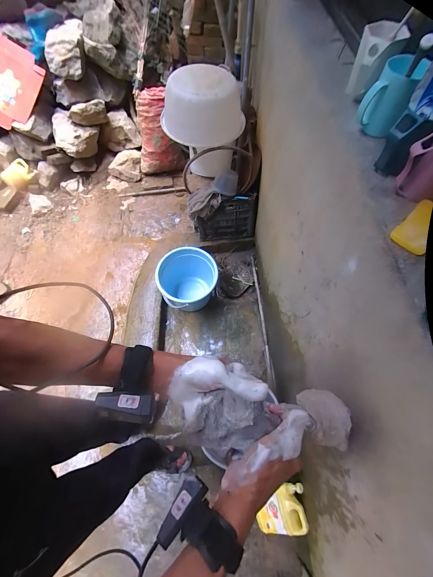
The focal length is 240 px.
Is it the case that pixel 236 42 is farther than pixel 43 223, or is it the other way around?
pixel 43 223

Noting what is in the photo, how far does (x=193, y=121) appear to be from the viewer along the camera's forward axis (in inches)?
42.98

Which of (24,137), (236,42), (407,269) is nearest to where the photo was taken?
(407,269)

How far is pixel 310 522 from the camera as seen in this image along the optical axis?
847mm

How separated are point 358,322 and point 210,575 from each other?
454 millimetres

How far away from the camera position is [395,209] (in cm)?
42.8

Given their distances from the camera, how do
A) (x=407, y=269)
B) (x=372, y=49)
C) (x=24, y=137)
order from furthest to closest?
(x=24, y=137) → (x=372, y=49) → (x=407, y=269)

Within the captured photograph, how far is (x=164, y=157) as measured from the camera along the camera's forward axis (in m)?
1.895

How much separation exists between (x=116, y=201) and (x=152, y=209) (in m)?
0.303

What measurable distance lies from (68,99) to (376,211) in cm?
219.6

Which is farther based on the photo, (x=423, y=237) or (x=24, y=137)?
(x=24, y=137)

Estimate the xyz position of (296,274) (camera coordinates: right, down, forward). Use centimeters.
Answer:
(27.3, -4.7, 83.6)

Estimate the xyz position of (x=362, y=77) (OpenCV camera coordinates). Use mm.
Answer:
(308, -445, 516)

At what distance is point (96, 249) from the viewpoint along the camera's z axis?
1638 millimetres

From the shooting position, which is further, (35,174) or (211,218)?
(35,174)

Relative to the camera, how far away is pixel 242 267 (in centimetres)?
161.0

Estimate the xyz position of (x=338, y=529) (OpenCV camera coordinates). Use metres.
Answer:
(0.312, 0.618, 0.629)

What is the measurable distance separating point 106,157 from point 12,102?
1.987 ft

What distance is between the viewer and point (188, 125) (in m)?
1.108

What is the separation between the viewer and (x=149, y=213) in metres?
1.855

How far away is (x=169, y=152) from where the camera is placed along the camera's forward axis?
1.905m

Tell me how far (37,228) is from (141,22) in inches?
64.98

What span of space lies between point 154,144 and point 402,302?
1893mm
